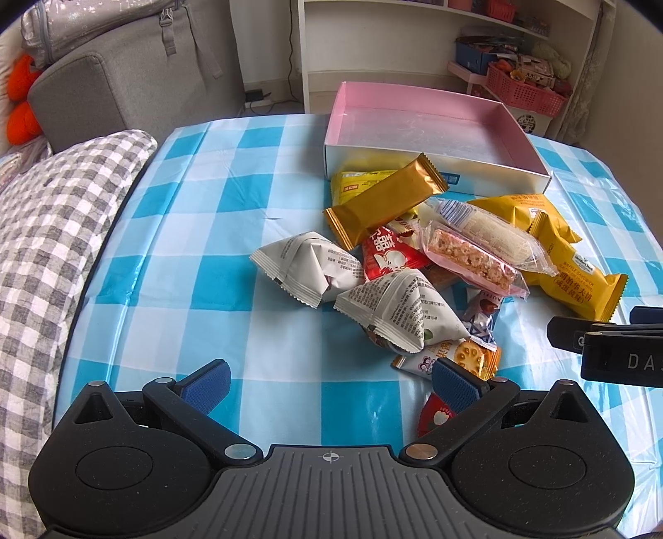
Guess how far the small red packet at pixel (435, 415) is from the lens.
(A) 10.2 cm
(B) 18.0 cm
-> B
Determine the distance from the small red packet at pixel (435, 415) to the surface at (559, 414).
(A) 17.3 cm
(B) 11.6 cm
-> B
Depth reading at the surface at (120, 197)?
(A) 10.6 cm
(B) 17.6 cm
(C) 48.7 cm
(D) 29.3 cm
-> D
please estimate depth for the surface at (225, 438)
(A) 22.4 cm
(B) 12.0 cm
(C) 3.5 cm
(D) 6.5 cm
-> D
